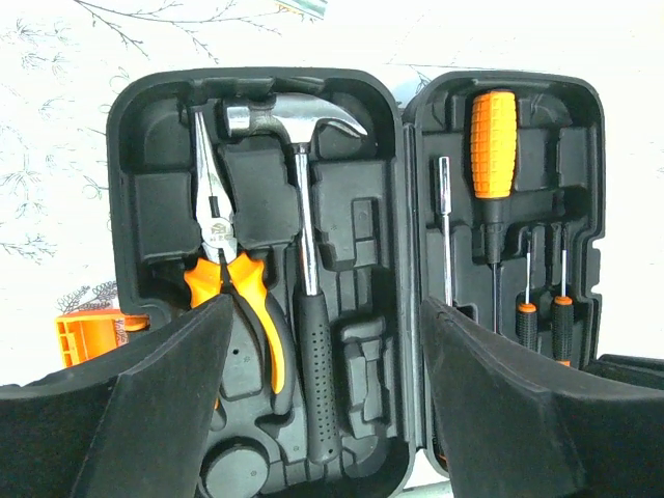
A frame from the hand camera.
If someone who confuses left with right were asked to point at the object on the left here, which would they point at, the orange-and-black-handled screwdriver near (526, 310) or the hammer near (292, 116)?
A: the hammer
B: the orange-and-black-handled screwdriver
B: the orange-and-black-handled screwdriver
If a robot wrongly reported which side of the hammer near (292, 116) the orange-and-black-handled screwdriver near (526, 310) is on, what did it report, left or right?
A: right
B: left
B: left
